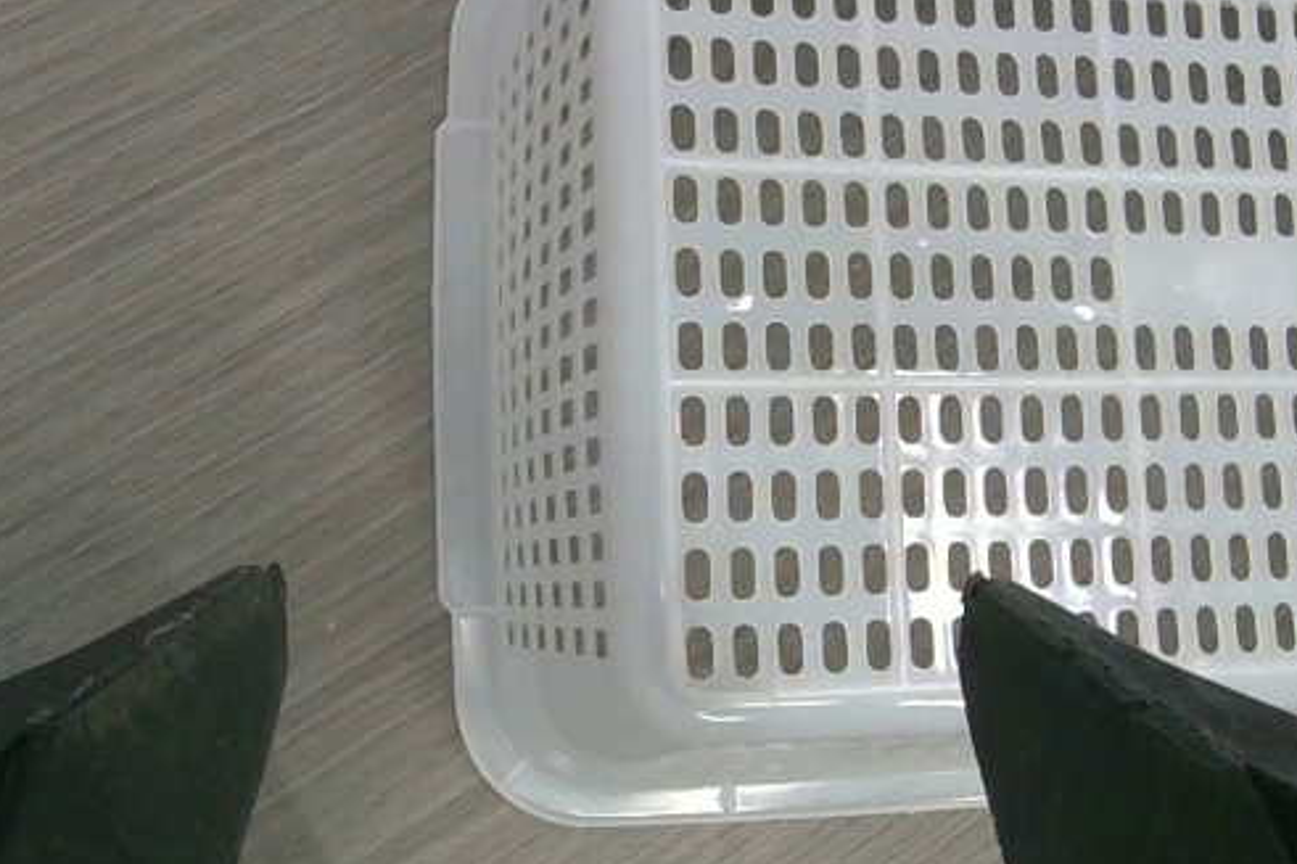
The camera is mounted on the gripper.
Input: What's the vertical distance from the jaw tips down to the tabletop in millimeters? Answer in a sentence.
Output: The tips are 181 millimetres up.
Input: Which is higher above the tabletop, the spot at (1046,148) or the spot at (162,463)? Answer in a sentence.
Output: It's the spot at (1046,148).
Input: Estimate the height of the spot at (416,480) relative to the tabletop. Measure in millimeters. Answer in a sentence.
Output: Its height is 0 millimetres.
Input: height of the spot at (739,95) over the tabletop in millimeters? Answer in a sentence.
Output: Its height is 99 millimetres.
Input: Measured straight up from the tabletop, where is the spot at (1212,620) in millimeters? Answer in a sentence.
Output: It's 99 millimetres up.
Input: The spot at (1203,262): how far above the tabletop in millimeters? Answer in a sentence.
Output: It's 100 millimetres up.
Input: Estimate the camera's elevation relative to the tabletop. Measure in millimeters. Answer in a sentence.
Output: It's 330 millimetres up.
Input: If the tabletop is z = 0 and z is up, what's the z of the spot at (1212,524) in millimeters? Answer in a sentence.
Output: Its height is 101 millimetres.
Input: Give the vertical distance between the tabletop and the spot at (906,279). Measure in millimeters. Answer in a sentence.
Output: Its height is 97 millimetres.
